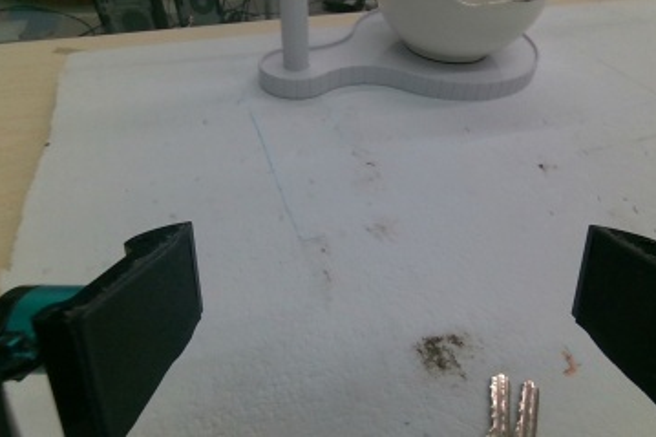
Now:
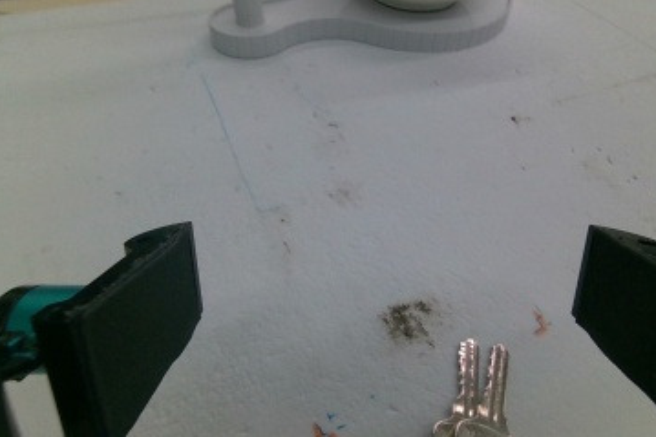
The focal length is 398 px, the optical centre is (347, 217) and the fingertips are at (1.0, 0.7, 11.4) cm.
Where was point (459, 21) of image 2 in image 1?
[489, 73]
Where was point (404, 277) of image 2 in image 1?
[438, 310]
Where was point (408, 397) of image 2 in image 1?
[441, 426]
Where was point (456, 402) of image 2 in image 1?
[488, 434]
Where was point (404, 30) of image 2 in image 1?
[438, 79]
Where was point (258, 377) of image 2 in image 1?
[299, 397]
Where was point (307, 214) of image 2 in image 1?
[346, 246]
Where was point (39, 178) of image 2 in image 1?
[102, 198]
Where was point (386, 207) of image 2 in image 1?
[420, 243]
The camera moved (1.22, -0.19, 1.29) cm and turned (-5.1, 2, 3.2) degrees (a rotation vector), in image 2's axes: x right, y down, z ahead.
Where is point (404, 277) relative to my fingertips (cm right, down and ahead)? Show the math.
Same point in image 1: (438, 310)
Lens distortion: small
Without the rotation = (438, 310) rotated by (5.1, -2, -3.2) degrees = (426, 268)
Disparity in x = 426 - 404 = 22 px
Pixels from centre = 426 - 347 = 79 px
Depth = (focal length × move right - pixels from centre × move ahead) / disparity = (398 × 1.22 - 79 × 1.29) / 22 = (485.56 - 101.91) / 22 = 383.65 / 22 = 17.4 cm
Right of the camera = (x - centre x) × depth / focal length = (404 - 347) × 17.4 / 398 = 2.5 cm
Down from the camera = (y - centre y) × depth / focal length = (277 - 217) × 17.4 / 398 = 2.6 cm
Offset = (right, down, depth) - fingertips = (2.5, 2.6, 17.4) - (1.0, 0.7, 11.4) = (1.5, 1.9, 6.0) cm
Between the fingers? no
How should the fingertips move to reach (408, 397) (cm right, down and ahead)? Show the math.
Same point in image 1: (441, 426)
Lens distortion: small
Without the rotation = (441, 426) rotated by (5.1, -2, -3.2) degrees = (433, 376)
Disparity in x = 433 - 408 = 25 px
Pixels from centre = 433 - 347 = 86 px
Depth = (focal length × move right - pixels from centre × move ahead) / disparity = (398 × 1.22 - 86 × 1.29) / 25 = (485.56 - 110.94) / 25 = 374.62 / 25 = 15.0 cm
Right of the camera = (x - centre x) × depth / focal length = (408 - 347) × 15.0 / 398 = 2.3 cm
Down from the camera = (y - centre y) × depth / focal length = (397 - 217) × 15.0 / 398 = 6.8 cm
Offset = (right, down, depth) - fingertips = (2.3, 6.8, 15.0) - (1.0, 0.7, 11.4) = (1.3, 6.1, 3.6) cm
Between the fingers? no
